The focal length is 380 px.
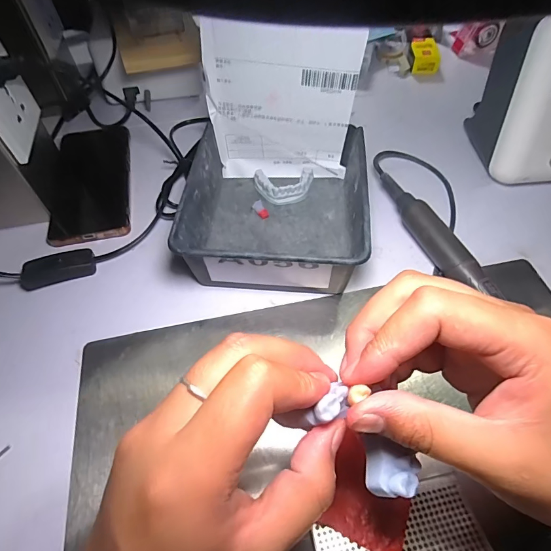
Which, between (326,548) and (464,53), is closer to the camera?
(326,548)

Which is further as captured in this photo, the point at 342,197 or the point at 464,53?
the point at 464,53

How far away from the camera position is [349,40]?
1.054ft

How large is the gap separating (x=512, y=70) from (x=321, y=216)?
21.8cm

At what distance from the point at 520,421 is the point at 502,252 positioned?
258 millimetres

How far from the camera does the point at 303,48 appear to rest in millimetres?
330

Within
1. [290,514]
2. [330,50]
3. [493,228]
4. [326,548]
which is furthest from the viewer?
[493,228]

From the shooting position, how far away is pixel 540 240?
1.166 feet

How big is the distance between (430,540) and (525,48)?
39.1 centimetres

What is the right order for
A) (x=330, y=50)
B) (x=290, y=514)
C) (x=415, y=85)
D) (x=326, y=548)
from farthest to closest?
(x=415, y=85) > (x=330, y=50) > (x=326, y=548) > (x=290, y=514)

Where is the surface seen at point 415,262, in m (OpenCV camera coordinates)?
(0.130, -0.013, 0.349)

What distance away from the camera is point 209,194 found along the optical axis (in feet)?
1.207

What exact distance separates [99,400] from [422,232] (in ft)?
0.987

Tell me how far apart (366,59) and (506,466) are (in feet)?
1.726

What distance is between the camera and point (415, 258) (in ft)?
1.151

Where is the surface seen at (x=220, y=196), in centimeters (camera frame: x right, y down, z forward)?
(-5.9, -8.5, 40.3)

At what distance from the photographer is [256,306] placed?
328mm

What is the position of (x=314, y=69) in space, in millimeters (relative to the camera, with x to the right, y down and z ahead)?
(35, -187, 340)

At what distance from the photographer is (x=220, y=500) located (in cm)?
12.8

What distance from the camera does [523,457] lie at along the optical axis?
14.6cm

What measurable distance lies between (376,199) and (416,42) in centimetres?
30.3

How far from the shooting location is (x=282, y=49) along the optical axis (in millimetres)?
334
